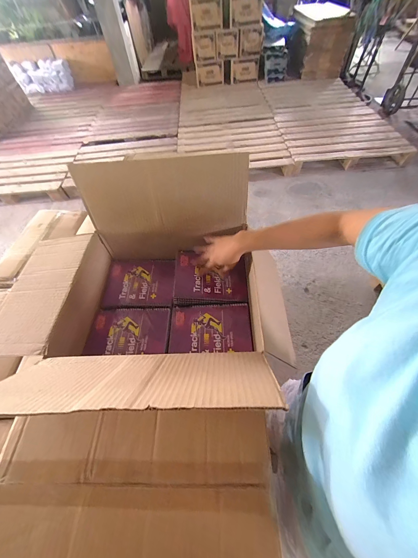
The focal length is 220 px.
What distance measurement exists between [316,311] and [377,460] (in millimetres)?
1788

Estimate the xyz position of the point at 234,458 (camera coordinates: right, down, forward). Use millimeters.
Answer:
(38, 266, 331)

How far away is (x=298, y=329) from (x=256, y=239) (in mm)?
1429

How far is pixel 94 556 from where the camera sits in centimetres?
28.4

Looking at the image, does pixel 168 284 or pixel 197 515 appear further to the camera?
pixel 168 284

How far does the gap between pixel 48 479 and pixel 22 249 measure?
1.125m

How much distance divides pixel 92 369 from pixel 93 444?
0.374ft

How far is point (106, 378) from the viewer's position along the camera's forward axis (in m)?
0.334

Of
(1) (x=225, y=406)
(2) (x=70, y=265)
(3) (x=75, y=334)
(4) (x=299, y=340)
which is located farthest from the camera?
(4) (x=299, y=340)

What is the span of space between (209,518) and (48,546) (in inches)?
8.38

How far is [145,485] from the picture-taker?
0.322 meters

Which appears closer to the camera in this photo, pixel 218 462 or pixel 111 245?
pixel 218 462

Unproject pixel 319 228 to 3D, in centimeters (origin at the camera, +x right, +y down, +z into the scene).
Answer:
(22.4, -10.4, 45.5)

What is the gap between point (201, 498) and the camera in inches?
12.10

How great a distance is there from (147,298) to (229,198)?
365 millimetres

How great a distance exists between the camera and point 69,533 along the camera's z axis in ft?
0.976

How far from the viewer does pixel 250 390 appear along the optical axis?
276 mm

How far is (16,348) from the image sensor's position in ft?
1.515

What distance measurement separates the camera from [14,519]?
31.4cm

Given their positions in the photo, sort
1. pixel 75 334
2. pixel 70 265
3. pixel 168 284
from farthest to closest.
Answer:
pixel 168 284 → pixel 70 265 → pixel 75 334

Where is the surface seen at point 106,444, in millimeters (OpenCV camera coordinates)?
(-162, 262, 355)

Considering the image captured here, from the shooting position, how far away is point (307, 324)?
1758 millimetres

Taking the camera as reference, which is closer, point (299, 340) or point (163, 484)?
point (163, 484)
